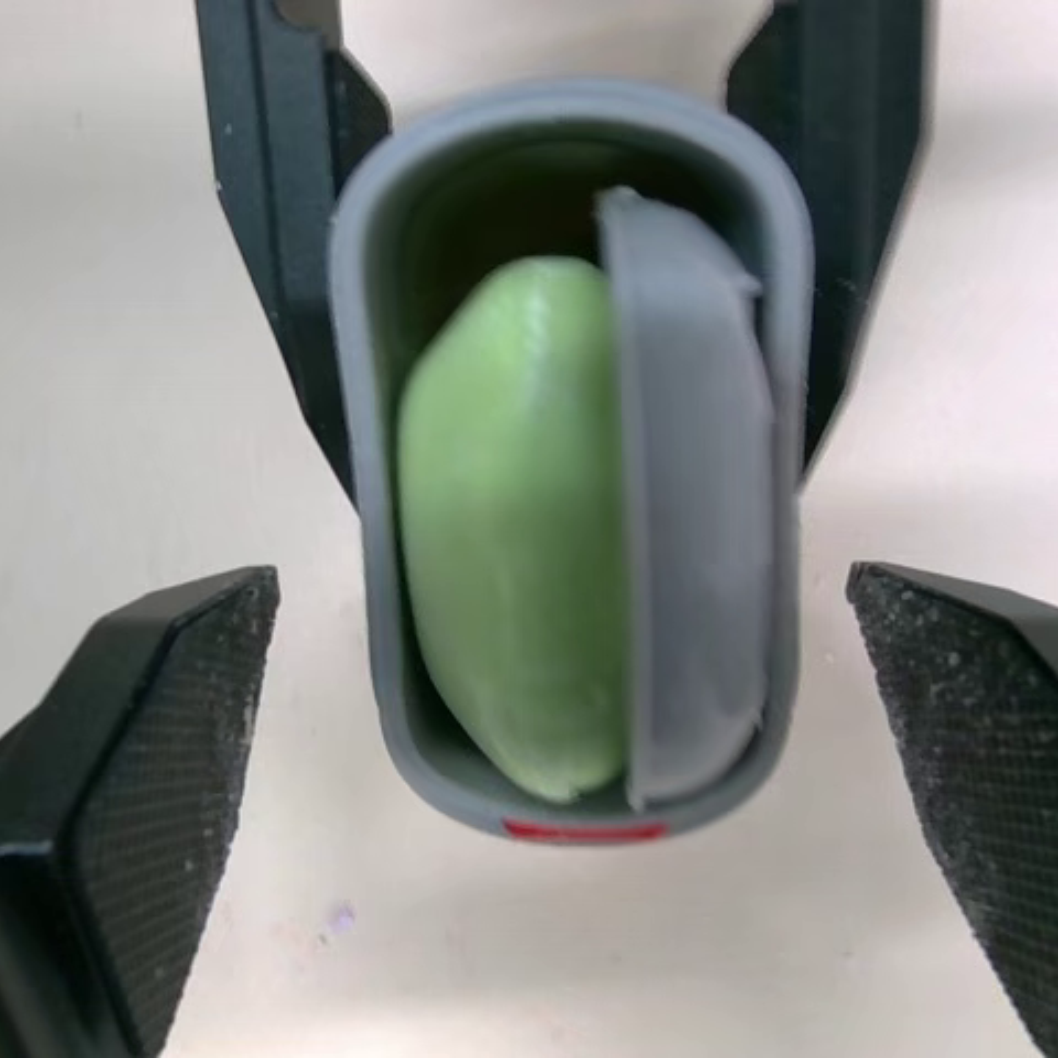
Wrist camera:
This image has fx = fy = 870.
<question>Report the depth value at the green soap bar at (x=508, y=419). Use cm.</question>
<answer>Approx. 6.3 cm</answer>
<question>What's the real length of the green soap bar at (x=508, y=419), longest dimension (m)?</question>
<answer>Approx. 0.044 m</answer>
